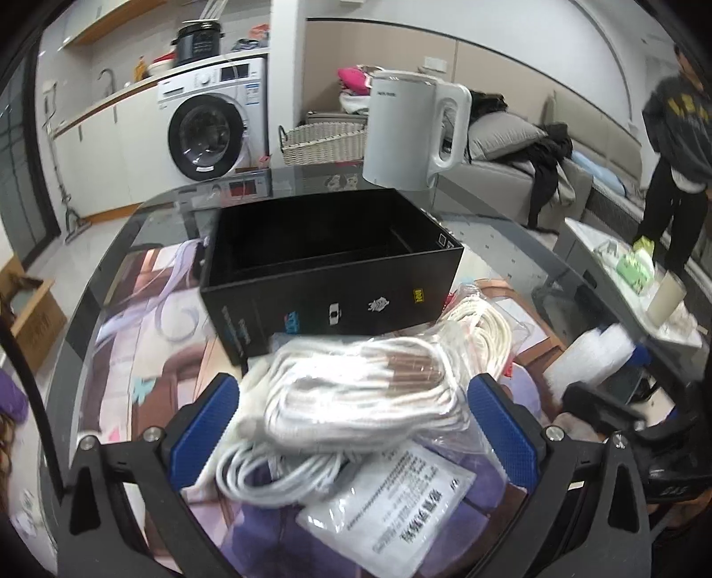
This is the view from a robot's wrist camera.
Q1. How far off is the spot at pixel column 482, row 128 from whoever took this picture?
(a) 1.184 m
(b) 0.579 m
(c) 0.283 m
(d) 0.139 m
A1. a

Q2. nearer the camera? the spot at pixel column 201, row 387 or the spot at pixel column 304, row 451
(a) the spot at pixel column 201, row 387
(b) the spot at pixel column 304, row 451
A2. b

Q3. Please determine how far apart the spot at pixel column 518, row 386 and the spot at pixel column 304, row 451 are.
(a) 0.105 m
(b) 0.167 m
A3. b

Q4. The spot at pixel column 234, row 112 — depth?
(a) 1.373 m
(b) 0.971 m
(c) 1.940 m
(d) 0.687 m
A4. b

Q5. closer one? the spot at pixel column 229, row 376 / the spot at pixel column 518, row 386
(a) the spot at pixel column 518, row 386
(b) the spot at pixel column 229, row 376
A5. b

